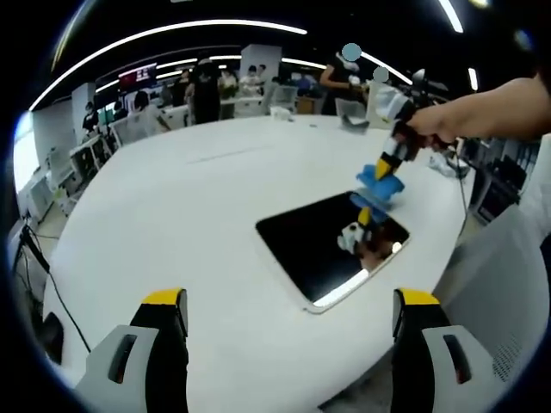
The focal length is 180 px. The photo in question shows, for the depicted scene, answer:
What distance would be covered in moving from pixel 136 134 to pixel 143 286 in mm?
2205

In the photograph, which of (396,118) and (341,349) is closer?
(341,349)

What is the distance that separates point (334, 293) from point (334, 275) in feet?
0.09

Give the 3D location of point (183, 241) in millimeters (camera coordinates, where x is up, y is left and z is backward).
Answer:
(-47, 153, -244)

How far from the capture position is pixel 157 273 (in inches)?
7.59

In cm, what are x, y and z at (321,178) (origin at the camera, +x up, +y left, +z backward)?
(7.5, -8.6, -41.9)

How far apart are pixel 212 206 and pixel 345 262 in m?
0.24

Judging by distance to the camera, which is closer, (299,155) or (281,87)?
(299,155)

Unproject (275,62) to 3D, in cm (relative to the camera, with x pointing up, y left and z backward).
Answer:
(392.7, 24.1, -366.2)

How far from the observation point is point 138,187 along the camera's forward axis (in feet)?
1.19

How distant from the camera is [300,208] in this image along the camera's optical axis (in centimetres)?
31.5

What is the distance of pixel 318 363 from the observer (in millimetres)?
129

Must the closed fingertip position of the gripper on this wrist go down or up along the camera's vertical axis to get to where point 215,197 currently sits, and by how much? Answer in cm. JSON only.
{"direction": "up", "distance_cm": 7.6}

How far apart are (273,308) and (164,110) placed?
3191 millimetres

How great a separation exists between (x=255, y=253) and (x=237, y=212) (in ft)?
0.31

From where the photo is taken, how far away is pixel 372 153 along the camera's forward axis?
630 mm

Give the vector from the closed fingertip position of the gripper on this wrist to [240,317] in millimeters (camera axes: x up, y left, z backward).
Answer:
(-63, 45, -43)

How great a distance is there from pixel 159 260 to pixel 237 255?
11.9cm

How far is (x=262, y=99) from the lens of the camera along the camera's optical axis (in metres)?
2.49

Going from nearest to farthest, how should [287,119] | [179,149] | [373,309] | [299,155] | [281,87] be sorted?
[373,309], [299,155], [179,149], [287,119], [281,87]

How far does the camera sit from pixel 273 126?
34.23 inches

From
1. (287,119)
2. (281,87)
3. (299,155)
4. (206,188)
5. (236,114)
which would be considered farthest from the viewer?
(236,114)

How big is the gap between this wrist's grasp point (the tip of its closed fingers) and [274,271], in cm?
9.8

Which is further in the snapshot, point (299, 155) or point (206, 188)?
point (299, 155)

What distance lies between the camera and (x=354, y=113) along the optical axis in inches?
58.43

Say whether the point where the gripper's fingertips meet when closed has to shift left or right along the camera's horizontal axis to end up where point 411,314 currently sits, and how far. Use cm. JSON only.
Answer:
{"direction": "right", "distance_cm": 6.8}

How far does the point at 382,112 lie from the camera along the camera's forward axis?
0.28m
